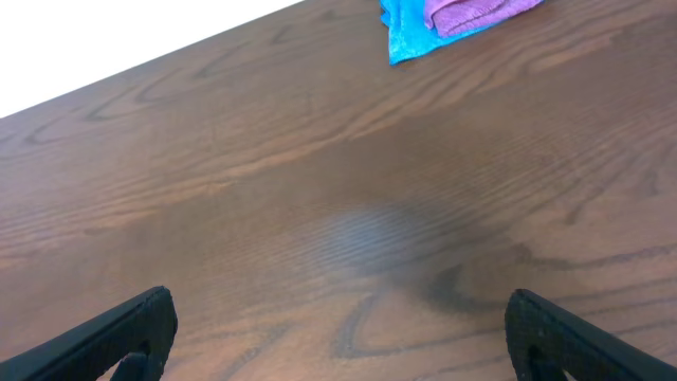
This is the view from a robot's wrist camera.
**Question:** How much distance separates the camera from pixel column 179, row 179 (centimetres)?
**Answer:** 43.2

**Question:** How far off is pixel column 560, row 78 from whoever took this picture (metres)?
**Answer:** 0.377

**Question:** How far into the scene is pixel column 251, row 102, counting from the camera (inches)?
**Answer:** 18.9

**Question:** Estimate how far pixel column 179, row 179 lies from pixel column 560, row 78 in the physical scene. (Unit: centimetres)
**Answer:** 46.3

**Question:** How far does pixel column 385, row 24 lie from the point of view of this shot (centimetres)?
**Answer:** 50.2

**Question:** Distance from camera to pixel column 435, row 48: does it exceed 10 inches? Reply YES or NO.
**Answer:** YES

